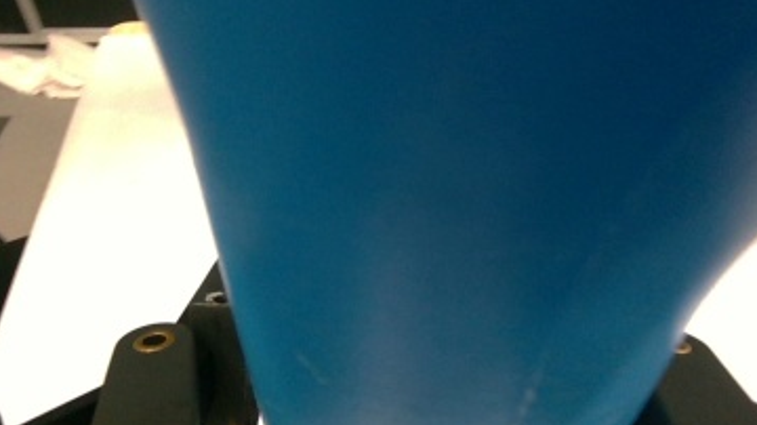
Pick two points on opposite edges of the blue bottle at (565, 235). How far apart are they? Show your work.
Actual size ≈ 5.4 cm
Opposite edges: (215, 235), (755, 235)
Size in the image = 755 - 215 = 540 px
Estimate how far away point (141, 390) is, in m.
0.066
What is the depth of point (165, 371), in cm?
7.0
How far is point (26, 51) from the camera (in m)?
1.759
